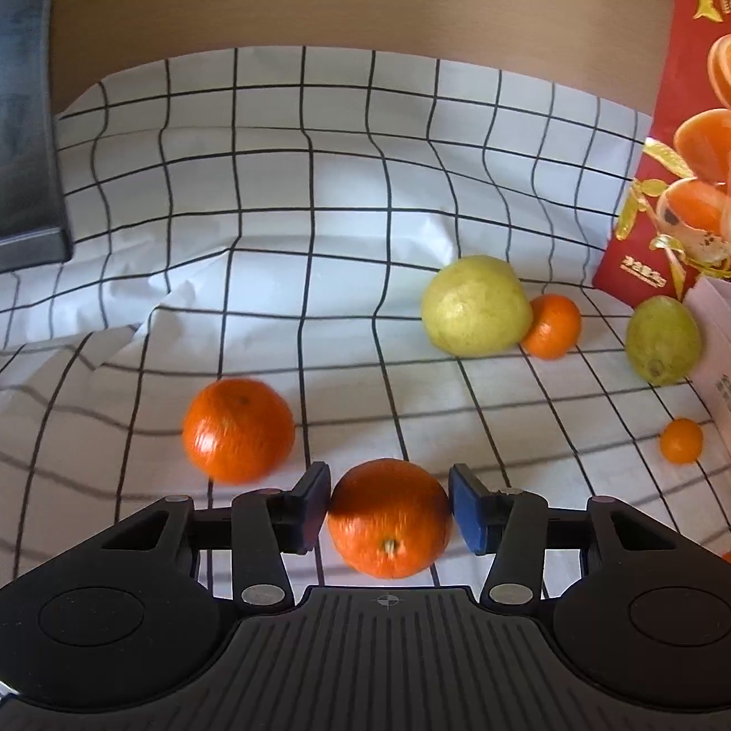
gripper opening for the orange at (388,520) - 1.6 inches.
